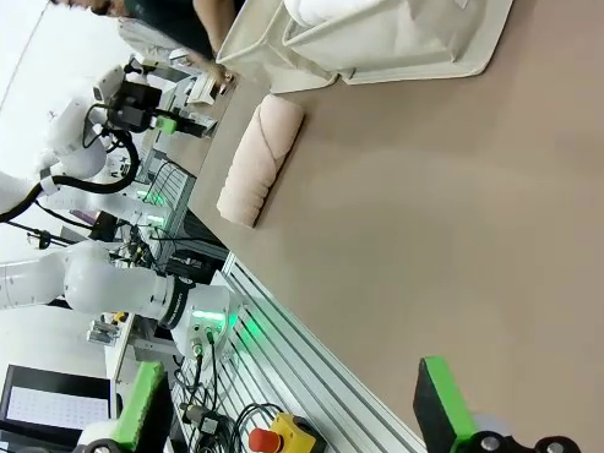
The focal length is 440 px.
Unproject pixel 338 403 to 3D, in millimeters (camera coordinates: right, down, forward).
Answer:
(56, 265, 630)

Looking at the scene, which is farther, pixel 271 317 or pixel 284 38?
pixel 271 317

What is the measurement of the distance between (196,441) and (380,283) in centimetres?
74.4

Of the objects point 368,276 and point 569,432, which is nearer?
point 569,432

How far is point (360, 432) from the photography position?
570 millimetres

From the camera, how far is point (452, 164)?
40.4 centimetres

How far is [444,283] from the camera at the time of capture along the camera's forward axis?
1.199ft

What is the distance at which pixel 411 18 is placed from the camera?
0.362m

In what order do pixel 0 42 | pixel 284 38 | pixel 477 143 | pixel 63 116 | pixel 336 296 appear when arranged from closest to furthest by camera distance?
pixel 477 143 < pixel 336 296 < pixel 284 38 < pixel 63 116 < pixel 0 42

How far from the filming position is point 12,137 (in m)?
4.415

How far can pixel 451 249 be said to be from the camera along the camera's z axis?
0.372 m

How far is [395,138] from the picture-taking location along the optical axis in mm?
494

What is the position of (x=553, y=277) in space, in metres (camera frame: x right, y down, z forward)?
(0.178, 0.034, 0.280)

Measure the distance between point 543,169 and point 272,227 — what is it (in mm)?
441

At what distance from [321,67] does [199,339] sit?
68.4cm

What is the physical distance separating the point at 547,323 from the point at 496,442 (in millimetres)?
220

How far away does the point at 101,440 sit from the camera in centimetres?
9.1

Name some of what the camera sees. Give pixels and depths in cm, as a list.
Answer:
- cream towel (265, 154): 69.8 cm
